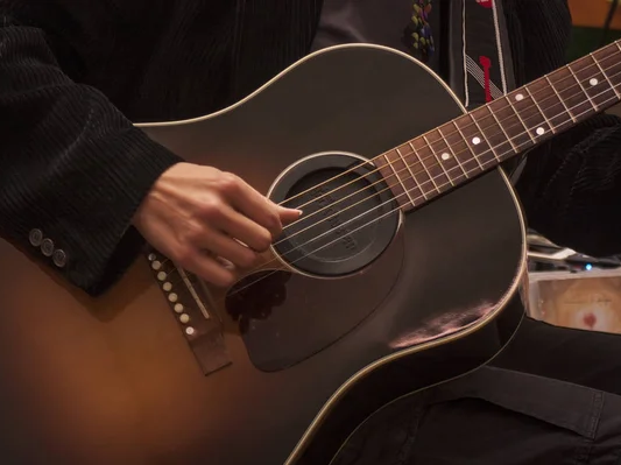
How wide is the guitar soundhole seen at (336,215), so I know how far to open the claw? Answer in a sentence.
Measured across, the guitar soundhole seen at (336,215) comes to 11 cm.
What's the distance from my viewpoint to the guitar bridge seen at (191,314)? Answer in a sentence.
As far as I can tell, the guitar bridge seen at (191,314) is 84 cm from the camera.
